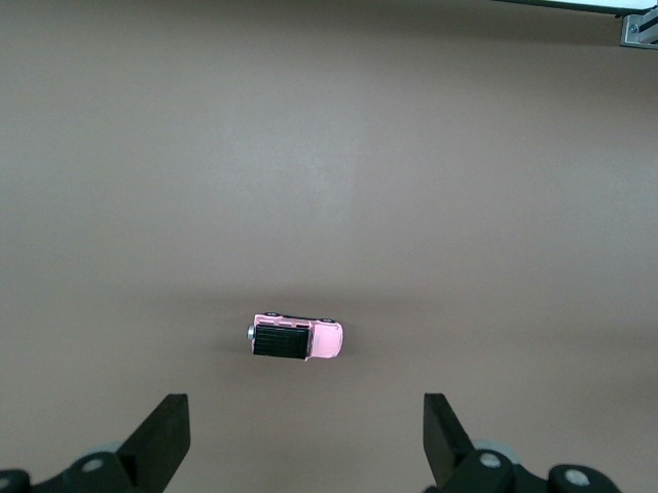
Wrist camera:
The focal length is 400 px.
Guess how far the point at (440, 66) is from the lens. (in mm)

That's 576 mm.

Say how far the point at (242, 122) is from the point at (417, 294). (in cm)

Looks like 35.6 cm.

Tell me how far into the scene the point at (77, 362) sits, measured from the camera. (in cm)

56.4 cm from the camera.

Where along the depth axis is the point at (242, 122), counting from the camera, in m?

I'd say 0.559 m.

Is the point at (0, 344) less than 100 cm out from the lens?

Yes

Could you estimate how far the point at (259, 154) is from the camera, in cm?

Somewhere near 56.4 cm.

